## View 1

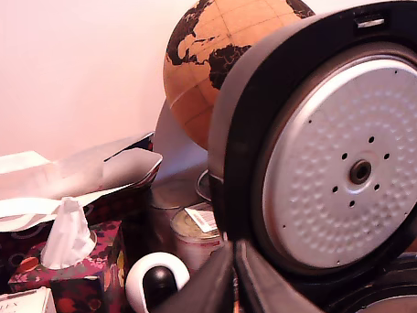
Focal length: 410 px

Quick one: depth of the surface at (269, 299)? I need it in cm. 9.1
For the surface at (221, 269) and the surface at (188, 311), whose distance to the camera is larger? surface at (221, 269)
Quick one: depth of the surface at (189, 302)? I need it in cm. 9.2
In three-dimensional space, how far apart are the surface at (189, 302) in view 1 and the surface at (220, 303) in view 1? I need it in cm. 0.8
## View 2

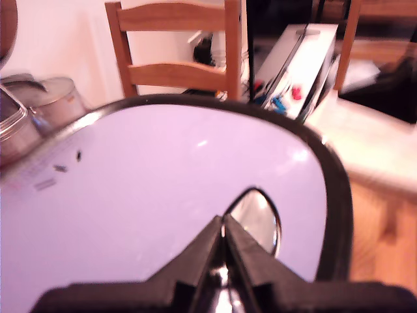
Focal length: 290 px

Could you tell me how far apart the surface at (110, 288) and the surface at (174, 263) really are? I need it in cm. 3.4
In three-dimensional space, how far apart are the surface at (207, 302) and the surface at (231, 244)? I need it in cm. 2.2
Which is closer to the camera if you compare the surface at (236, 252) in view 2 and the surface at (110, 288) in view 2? surface at (110, 288) in view 2
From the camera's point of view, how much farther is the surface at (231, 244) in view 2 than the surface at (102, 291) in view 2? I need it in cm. 4.8
